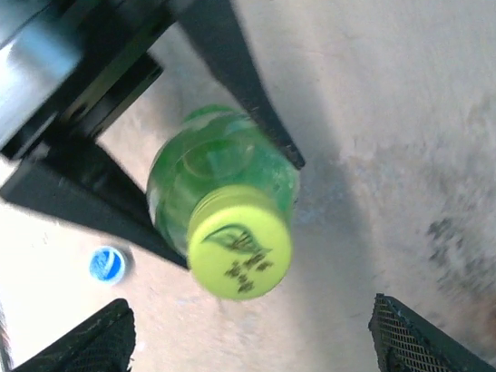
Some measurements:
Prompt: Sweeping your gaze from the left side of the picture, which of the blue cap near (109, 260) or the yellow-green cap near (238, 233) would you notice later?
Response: The yellow-green cap

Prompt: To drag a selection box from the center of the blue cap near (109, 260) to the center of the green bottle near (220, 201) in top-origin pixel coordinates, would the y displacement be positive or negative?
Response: Negative

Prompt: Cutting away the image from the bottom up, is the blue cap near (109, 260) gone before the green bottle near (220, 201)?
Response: Yes

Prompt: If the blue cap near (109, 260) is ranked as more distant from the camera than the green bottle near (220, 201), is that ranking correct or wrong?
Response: Correct

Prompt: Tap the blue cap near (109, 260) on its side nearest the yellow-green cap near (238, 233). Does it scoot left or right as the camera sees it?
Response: Left

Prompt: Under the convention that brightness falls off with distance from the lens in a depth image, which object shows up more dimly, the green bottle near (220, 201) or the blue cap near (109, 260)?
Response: The blue cap

